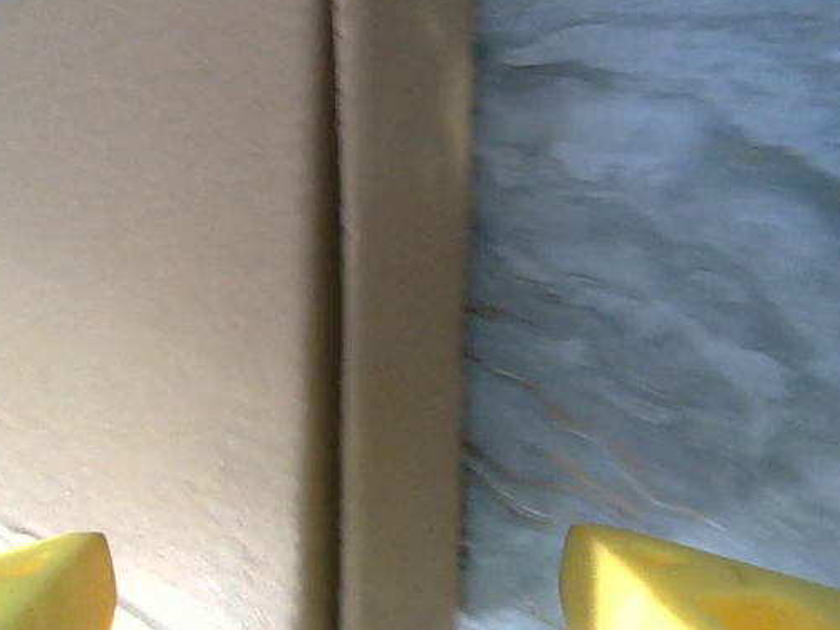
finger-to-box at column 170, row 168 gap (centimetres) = 7
